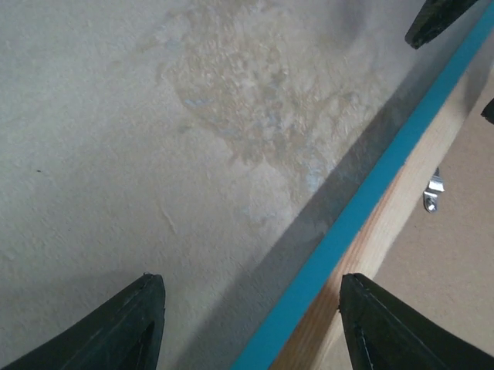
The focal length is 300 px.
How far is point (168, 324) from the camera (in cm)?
9.8
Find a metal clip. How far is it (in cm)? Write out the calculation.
Location: (434, 189)
Opposite edges: (427, 210), (439, 175)
Size in the image = sqrt((439 - 427)**2 + (210 - 175)**2) = 37 px
Real size ~ 1.8 cm
Distance from the camera = focal length * real size / size in the image = 300 * 1.8 / 37 = 14.6 cm
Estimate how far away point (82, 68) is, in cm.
10.3
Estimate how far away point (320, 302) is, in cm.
9.6
